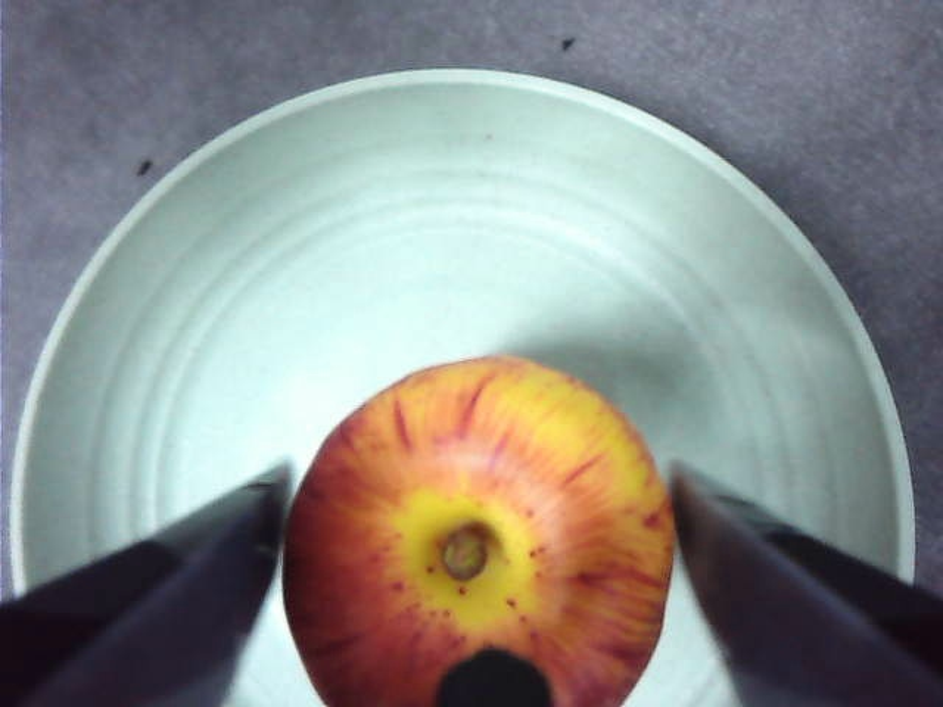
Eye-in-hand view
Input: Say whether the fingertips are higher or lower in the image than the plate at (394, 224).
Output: The fingertips are lower in the image.
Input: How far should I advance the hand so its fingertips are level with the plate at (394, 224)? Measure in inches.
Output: The plate at (394, 224): 2.3 in.
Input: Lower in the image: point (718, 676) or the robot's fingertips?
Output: Point (718, 676) is lower in the image.
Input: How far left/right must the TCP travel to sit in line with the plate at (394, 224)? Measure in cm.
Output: It's 2.3 cm to the left.
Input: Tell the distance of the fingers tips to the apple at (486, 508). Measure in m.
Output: The fingertips are 0.035 m from the apple at (486, 508).
